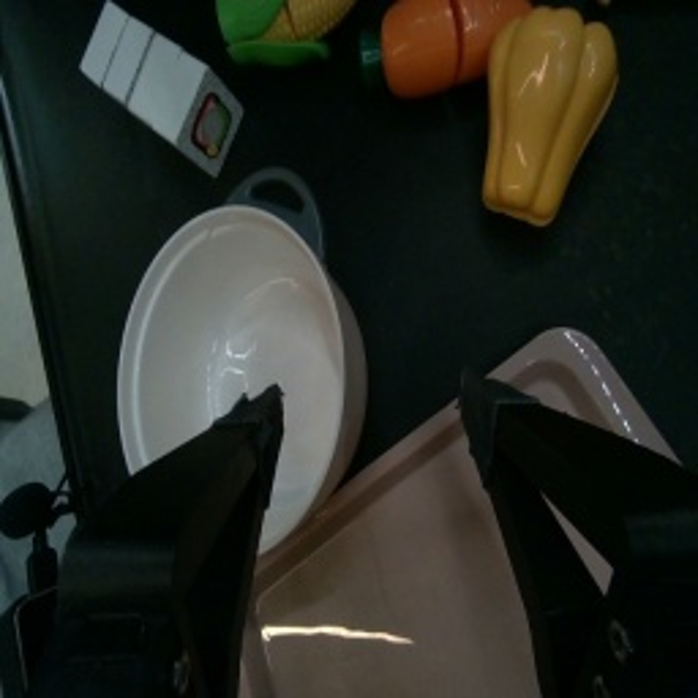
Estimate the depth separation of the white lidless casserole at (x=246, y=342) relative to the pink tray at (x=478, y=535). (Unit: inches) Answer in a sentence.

In this image, the white lidless casserole at (x=246, y=342) is behind the pink tray at (x=478, y=535) by roughly 1.4 in.

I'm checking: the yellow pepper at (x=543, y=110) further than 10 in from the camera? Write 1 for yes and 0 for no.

0

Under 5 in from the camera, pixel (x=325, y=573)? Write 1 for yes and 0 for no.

0

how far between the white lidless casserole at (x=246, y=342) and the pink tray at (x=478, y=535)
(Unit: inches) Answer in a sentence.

The estimated distance from the pink tray at (x=478, y=535) to the white lidless casserole at (x=246, y=342) is 5.5 in.

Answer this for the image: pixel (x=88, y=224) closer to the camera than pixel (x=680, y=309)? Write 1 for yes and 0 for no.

0

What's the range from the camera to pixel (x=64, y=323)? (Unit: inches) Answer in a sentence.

Along the camera's viewing axis, pixel (x=64, y=323) is 11.3 in out.

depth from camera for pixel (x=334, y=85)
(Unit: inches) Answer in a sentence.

The range from the camera to pixel (x=334, y=85) is 9.3 in.

